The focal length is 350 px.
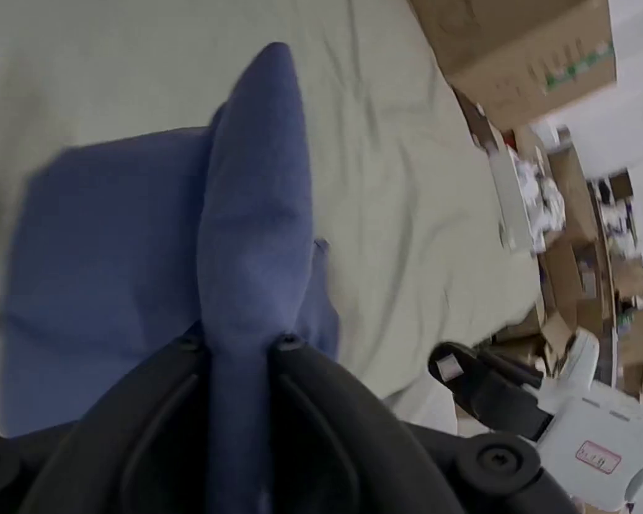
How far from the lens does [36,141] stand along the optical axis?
0.545ft

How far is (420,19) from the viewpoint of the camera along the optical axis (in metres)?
0.824

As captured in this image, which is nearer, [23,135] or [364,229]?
[23,135]

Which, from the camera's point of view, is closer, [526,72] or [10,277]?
[10,277]

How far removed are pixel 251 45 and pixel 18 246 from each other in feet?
0.985

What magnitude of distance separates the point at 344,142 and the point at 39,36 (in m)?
0.333

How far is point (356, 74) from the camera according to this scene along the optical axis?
1.502 feet

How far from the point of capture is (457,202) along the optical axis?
62.1cm

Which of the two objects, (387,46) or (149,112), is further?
(387,46)

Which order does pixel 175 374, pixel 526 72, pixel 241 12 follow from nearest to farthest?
pixel 175 374 → pixel 241 12 → pixel 526 72

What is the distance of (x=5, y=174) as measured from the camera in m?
0.151

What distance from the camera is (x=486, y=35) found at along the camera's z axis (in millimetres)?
705

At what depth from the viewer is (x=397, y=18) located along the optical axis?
67.4 centimetres

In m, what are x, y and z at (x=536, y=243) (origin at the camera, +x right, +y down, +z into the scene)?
(0.624, -0.007, 0.923)

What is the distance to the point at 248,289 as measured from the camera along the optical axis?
0.323 feet

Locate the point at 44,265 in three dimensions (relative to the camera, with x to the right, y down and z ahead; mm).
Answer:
(-154, 13, 159)

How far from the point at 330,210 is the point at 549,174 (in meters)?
1.581

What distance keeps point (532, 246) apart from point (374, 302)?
661 millimetres

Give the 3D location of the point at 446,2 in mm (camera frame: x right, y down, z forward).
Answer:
(386, -652, 763)

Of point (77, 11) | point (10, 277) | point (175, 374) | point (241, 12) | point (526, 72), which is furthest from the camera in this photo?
point (526, 72)

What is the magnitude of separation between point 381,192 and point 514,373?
26.4 cm

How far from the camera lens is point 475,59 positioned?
0.737 metres

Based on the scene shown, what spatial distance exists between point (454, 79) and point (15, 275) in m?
0.952
